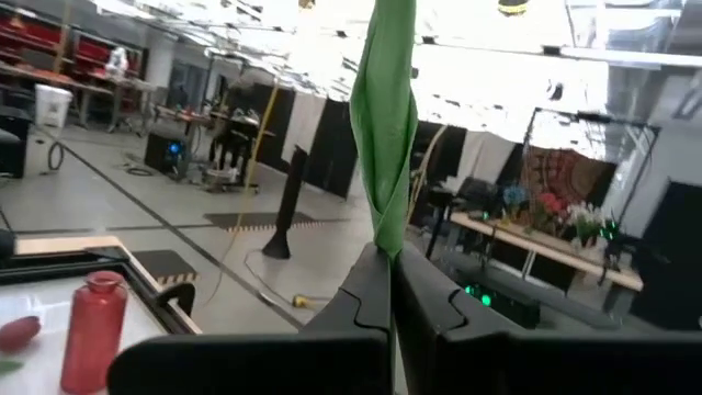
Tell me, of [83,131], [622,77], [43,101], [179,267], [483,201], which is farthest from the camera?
[83,131]

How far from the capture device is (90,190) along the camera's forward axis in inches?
139.57

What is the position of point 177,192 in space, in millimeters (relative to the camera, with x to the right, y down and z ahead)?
(-2134, -85, 4222)

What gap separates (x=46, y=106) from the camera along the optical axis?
15.276 feet

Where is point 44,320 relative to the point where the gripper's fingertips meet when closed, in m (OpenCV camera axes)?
(-0.441, 0.149, 0.376)

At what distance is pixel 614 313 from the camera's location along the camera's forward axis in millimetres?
2265

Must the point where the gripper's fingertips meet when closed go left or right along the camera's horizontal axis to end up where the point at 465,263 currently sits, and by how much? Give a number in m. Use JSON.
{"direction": "right", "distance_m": 0.868}

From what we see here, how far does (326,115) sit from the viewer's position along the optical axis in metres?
5.840

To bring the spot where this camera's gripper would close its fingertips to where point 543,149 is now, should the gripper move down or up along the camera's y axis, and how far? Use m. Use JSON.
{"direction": "up", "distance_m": 0.454}

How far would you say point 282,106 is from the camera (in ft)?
18.850

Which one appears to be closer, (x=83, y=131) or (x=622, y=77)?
(x=622, y=77)

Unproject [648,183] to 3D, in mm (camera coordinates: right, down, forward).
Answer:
(2760, -150, 3302)

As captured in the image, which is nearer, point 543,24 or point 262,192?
point 543,24

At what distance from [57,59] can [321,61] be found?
3540mm

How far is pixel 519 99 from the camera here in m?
4.066

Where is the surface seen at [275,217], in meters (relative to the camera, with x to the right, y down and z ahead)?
(-0.945, 0.215, 4.214)

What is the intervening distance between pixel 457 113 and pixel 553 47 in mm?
1223

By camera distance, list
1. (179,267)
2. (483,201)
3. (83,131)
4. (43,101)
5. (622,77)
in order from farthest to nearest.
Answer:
(83,131), (43,101), (622,77), (483,201), (179,267)

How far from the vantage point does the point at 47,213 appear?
9.159ft

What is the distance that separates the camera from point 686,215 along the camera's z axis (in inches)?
116.86

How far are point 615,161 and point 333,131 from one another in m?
3.954

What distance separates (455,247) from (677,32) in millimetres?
2773

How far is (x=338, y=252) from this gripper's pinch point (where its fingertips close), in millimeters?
3652

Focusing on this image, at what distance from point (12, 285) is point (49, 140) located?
17.549ft

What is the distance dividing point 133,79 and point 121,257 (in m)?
5.531

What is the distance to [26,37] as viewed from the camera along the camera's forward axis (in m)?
4.514
